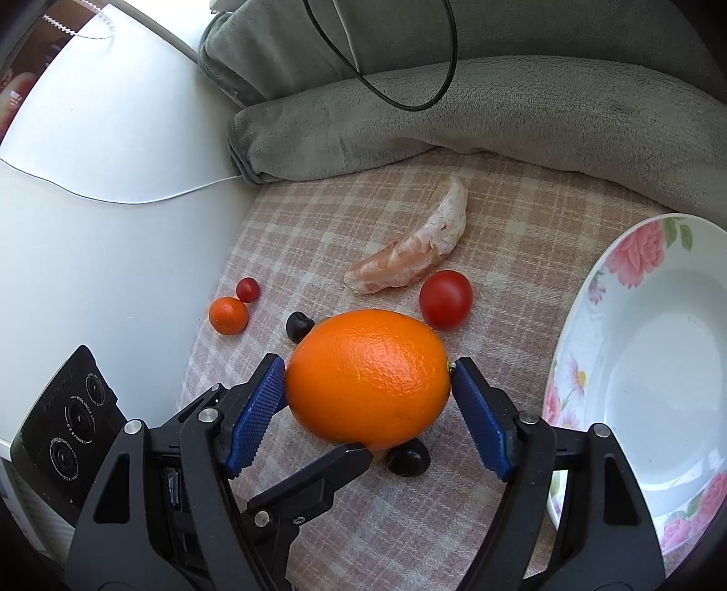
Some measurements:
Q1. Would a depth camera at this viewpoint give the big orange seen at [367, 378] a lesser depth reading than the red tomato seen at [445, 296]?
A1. yes

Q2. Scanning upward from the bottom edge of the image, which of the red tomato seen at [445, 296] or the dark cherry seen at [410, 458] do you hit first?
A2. the dark cherry

